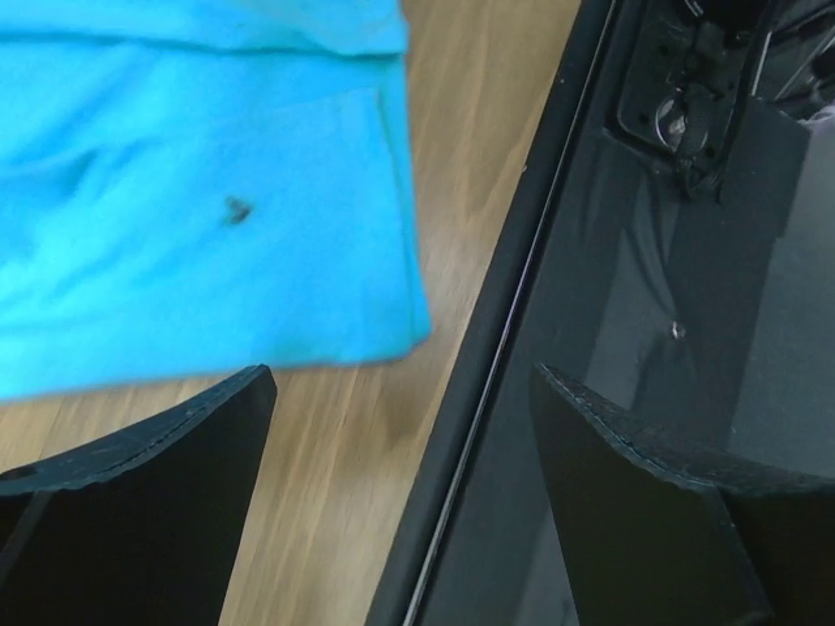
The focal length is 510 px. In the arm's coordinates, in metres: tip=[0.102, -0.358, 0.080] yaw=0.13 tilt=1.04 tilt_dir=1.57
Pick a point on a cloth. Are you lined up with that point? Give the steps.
Cloth: at (206, 205)
Going straight down, the gripper lands at: (374, 380)
Gap right in the picture ≈ -0.069 m
Gap up in the picture ≈ 0.071 m
Picture right, in the arm's axes = (cos(yaw), sin(yaw)) = (cos(0.13), sin(0.13)) = (0.992, 0.130)
Picture up, in the arm's axes = (-sin(yaw), cos(yaw)) = (-0.130, 0.992)
Move = gap right * picture right + gap up * picture up = -0.069 * (0.992, 0.130) + 0.071 * (-0.130, 0.992) = (-0.078, 0.061) m
Target = tip + move = (0.102, -0.358) + (-0.078, 0.061) = (0.024, -0.297) m
Distance to move = sqrt((-0.078)^2 + 0.061^2) = 0.099 m
Lined up (within 0.02 m)? 0.099 >= 0.02, so no
